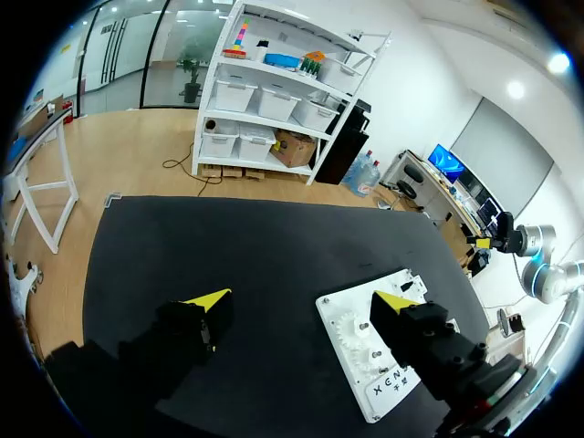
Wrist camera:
Prompt: Say which is nearer to the lens: the spot at pixel 342,99 or the spot at pixel 185,274.
Response: spot at pixel 185,274

Prompt: the spot at pixel 380,133 further than 30 inches from cam
Response: yep

Prompt: What is the Euclidean distance between the spot at pixel 342,99 and the spot at pixel 141,201, in inches? Just the number.
Response: 76.1

Prompt: I'd like the distance from the camera to the spot at pixel 222,169. (Unit: inches) Just the number.
Response: 56.7

Prompt: How far away does the spot at pixel 290,231 sit from the point where this was shot, in inches? Just the number.
Response: 14.6

Prompt: How far is the spot at pixel 222,169 located from the spot at pixel 290,231, in inches? Just the number.
Response: 52.0

Prompt: Depth to the spot at pixel 141,201, please. (Unit: inches) Just the number.
Response: 10.2

